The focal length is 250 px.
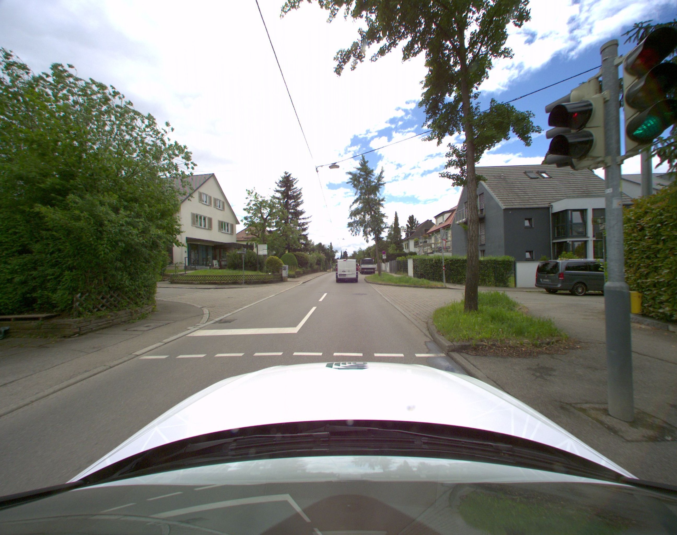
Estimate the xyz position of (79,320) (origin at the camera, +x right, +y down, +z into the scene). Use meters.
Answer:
(-5.76, 1.17, 5.53)

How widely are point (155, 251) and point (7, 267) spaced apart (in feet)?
9.16

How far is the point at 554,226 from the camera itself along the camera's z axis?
21439 millimetres

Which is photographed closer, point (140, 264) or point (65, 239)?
point (65, 239)

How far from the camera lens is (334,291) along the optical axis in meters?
13.9

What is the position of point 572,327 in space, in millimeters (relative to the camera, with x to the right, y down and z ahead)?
(4833, 1278, 5350)

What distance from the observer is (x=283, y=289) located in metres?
16.3

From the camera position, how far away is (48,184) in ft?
17.9

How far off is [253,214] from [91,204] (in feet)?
96.9

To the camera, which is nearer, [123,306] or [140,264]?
[123,306]

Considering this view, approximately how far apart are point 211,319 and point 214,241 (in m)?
23.3

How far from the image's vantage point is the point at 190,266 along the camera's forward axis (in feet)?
83.4

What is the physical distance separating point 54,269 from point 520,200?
27.8 m

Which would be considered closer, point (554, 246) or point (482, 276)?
point (482, 276)

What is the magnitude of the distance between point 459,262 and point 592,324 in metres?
12.3

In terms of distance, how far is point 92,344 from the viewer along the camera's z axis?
4912 millimetres

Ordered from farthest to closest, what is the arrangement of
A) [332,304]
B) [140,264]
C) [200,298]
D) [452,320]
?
[200,298]
[332,304]
[140,264]
[452,320]

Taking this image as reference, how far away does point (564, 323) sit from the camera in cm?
576

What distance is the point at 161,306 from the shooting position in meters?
9.07

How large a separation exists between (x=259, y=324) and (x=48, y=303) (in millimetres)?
5505

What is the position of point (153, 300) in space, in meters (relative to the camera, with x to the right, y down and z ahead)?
(-6.06, 1.09, 8.12)

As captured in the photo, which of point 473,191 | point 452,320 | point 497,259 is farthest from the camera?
point 497,259

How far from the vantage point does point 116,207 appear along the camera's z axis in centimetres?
646
